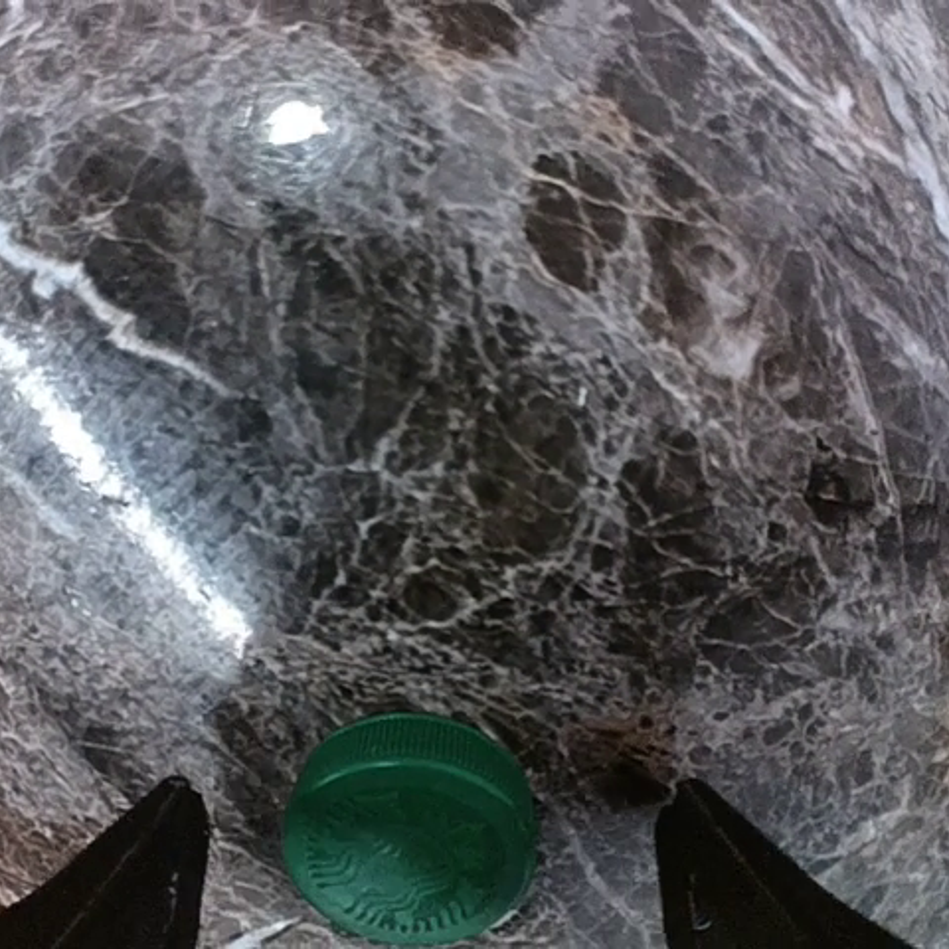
<question>Which way is the green cap seen at (x=408, y=819) from the hand, and how far along each of the hand's axes, in mm?</question>
<answer>4 millimeters to the left, 5 millimeters up, 3 millimeters back</answer>
